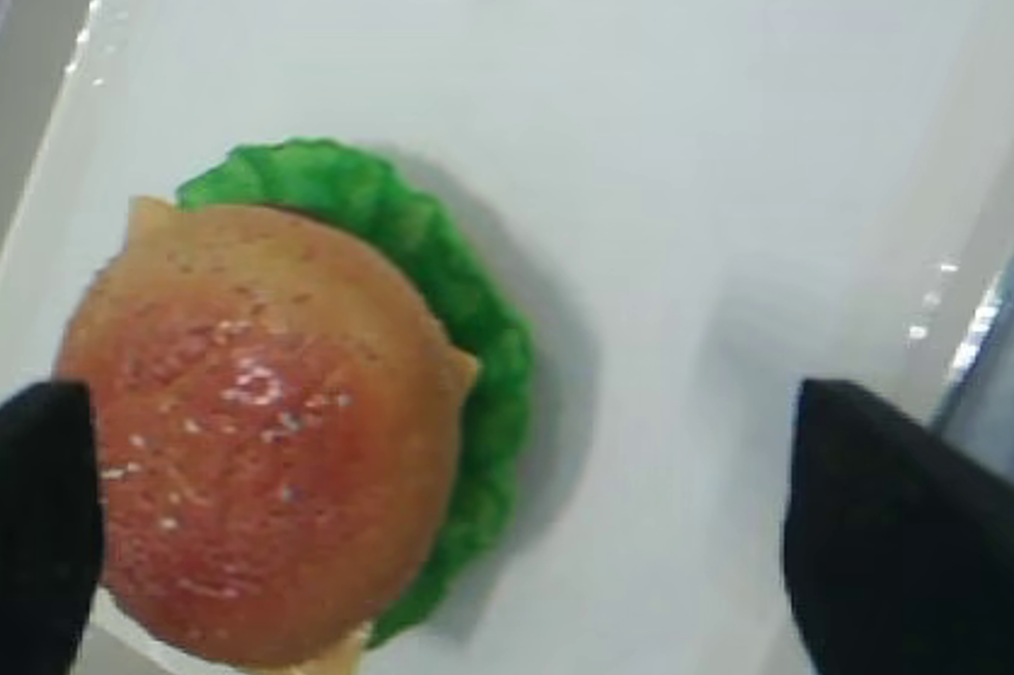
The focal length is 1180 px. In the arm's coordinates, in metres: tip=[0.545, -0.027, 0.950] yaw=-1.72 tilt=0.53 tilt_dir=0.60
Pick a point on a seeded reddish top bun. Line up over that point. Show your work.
Seeded reddish top bun: at (279, 385)
Spot straight below the gripper: (701, 325)
Offset right in the picture ≈ -0.067 m
Offset up in the picture ≈ -0.008 m
Picture right, in the arm's axes = (cos(yaw), sin(yaw)) = (cos(-1.72), sin(-1.72)) = (-0.149, -0.989)
Picture up, in the arm's axes = (-sin(yaw), cos(yaw)) = (0.989, -0.149)
Move = offset right × picture right + offset up × picture up = -0.067 × (-0.149, -0.989) + (-0.008) × (0.989, -0.149) = (0.002, 0.067) m
New position = tip + move = (0.545, -0.027) + (0.002, 0.067) = (0.547, 0.040) m
Length of the move = √(0.002² + 0.067²) = 0.067 m
Lined up to begin with (within 0.02 m)? 0.067 ≥ 0.02, so no
